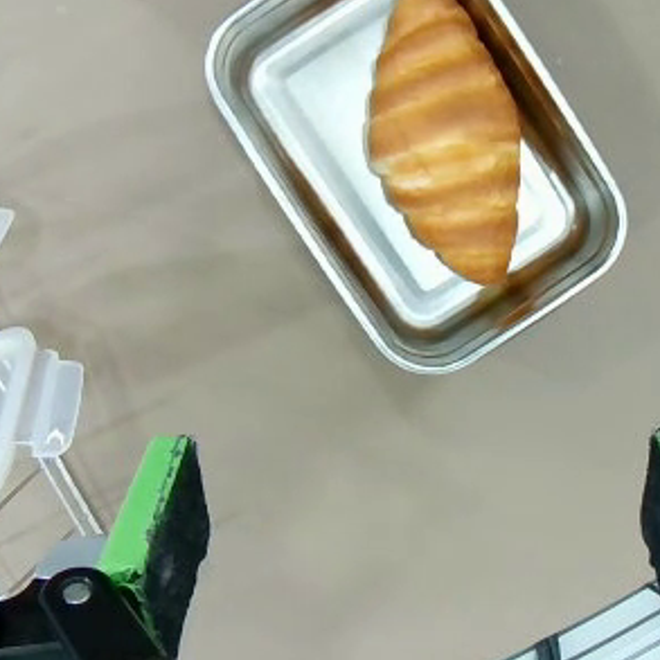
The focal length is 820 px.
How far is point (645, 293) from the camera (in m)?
0.411
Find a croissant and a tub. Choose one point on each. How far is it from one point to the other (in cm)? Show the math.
Croissant: at (444, 138), depth ≈ 35.7 cm
Tub: at (224, 66), depth ≈ 36.5 cm
Gap in the image plane ≈ 10.6 cm
Depth gap = 36.5 − 35.7 = 0.8 cm
Distance = √(gap in the image plane² + depth gap²) = √(10.6² + 0.8²) = 10.6 cm
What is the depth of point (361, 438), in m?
0.409
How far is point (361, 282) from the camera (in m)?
0.402
